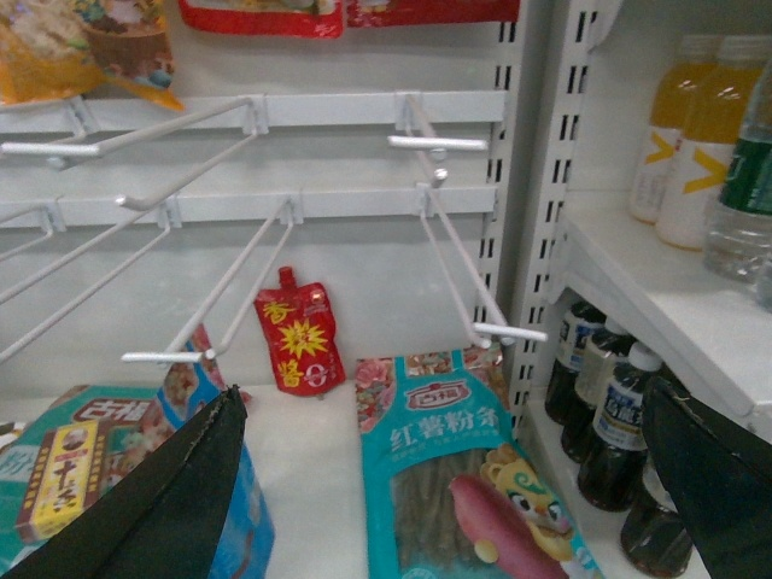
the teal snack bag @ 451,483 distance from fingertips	40.6 cm
